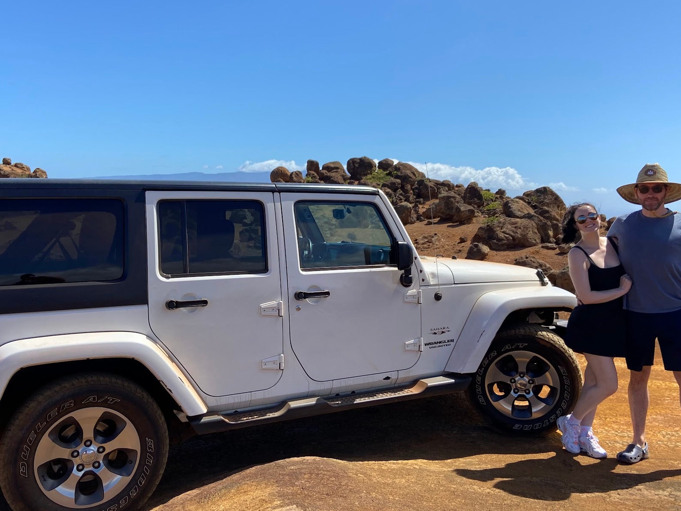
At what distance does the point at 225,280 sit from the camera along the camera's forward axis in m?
3.89

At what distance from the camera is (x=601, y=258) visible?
4423 mm

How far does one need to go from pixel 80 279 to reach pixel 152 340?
0.56m

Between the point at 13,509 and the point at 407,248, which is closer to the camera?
the point at 13,509

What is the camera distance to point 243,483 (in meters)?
3.64

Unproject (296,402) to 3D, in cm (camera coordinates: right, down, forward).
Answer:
(-30, 99, 411)

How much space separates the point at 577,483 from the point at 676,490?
0.59m

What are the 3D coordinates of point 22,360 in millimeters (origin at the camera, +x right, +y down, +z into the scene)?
(-1714, 566, 3267)

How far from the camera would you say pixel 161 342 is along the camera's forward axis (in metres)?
3.70

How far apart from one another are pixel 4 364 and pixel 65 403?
0.40 metres

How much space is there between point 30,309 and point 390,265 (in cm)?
237

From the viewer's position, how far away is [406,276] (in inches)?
176

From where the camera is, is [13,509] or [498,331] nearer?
[13,509]

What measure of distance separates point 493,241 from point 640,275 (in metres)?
14.9

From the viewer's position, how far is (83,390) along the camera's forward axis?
11.3 feet

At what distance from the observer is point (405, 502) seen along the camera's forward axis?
3460 mm

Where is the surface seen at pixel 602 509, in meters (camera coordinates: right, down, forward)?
(1.54, 1.50, 3.61)

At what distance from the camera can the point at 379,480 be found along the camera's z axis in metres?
3.79

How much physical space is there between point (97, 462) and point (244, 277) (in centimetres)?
139

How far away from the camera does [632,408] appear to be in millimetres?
4565

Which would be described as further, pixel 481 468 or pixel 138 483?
pixel 481 468
